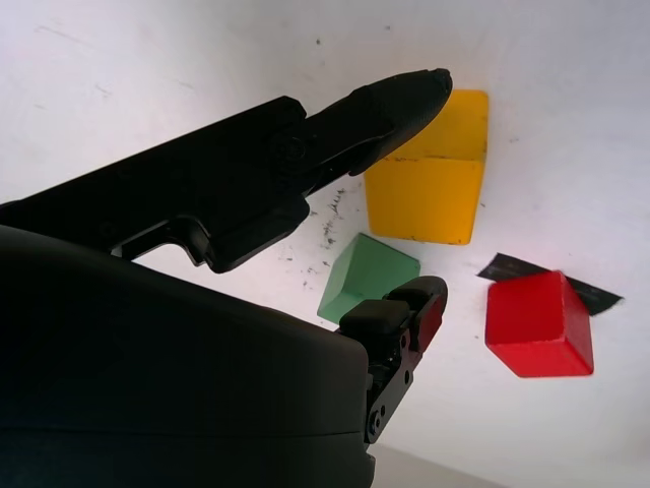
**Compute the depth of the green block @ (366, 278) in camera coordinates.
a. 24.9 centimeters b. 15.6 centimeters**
a

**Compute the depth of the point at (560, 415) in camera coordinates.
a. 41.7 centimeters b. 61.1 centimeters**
a

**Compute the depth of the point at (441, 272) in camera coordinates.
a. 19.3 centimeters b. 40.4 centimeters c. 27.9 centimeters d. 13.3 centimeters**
c

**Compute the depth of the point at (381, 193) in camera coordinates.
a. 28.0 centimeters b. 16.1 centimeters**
b

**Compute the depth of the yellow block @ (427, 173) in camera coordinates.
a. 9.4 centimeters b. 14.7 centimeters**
b

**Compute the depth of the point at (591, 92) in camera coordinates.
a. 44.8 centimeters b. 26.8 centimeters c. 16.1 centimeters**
c

